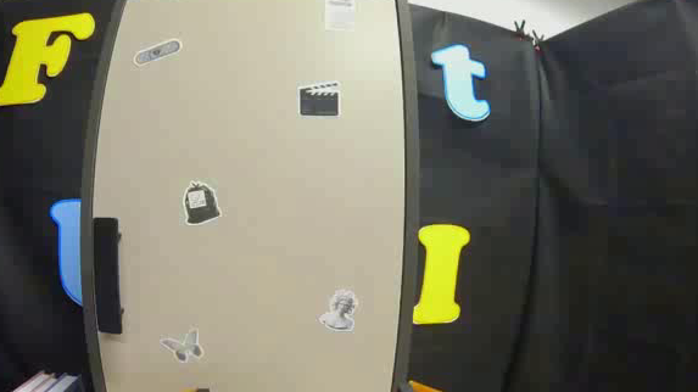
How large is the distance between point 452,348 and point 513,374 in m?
0.219

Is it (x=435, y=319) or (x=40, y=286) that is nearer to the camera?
(x=40, y=286)

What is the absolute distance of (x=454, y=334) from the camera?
3.524ft

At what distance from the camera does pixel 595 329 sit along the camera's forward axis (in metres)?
0.819

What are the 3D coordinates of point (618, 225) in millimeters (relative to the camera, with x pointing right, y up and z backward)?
(673, -69, -829)

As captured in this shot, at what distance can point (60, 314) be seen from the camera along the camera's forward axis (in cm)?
72.6

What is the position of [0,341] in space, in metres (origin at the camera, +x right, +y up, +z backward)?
(-0.866, -0.406, -0.648)

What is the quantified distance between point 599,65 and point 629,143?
27.4cm

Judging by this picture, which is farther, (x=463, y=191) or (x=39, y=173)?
(x=463, y=191)

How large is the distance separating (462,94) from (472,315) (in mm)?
748

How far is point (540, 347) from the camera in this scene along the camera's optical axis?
0.959m

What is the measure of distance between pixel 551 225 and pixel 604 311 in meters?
0.322

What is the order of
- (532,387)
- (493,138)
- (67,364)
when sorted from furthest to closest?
(493,138) > (532,387) > (67,364)

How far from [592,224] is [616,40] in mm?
581

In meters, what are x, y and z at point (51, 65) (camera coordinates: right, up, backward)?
(-0.776, 0.427, -0.798)

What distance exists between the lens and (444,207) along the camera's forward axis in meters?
1.096

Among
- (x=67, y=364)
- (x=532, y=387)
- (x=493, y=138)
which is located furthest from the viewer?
(x=493, y=138)

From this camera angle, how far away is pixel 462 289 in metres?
1.089

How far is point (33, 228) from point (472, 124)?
48.80 inches

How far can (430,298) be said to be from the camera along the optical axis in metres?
1.052

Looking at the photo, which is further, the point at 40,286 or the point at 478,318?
the point at 478,318

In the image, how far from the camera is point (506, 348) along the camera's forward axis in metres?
1.043

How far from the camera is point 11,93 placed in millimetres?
755
